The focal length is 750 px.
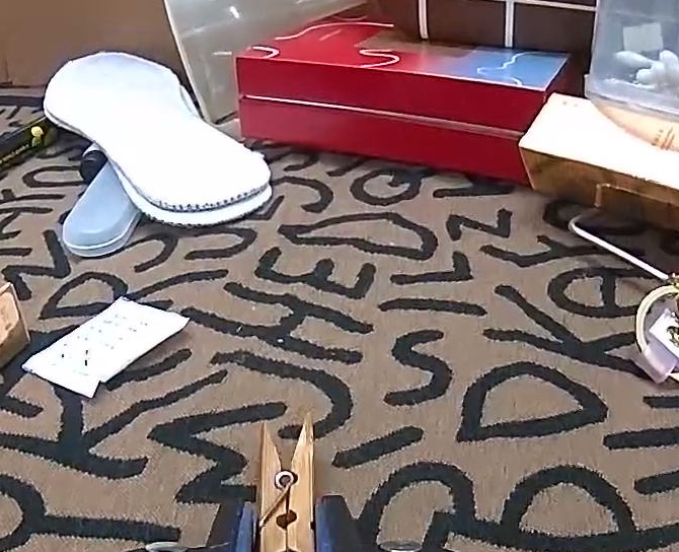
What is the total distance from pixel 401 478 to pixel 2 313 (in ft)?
0.466

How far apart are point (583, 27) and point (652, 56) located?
2.57 inches

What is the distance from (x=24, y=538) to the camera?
0.555 feet

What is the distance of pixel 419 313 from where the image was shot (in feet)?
0.802

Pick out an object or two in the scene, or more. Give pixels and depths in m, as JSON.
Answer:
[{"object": "wooden clothespin", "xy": [288, 540], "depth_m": 0.121}]

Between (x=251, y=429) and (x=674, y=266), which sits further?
(x=674, y=266)

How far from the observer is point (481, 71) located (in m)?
0.303

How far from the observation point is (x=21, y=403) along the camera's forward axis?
0.217 metres

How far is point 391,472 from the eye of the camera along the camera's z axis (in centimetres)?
18.6

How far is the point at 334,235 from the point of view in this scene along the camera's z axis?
290 mm

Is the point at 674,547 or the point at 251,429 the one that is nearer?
the point at 674,547

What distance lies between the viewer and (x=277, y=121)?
0.343 m

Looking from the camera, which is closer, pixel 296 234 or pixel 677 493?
pixel 677 493

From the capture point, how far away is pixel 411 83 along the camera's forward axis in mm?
305

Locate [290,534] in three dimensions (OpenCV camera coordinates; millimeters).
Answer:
(-8, 43, 122)

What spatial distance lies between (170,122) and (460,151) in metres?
0.150

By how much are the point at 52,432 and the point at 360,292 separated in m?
0.110

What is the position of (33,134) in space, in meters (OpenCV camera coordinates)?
(-0.169, -0.082, 0.395)
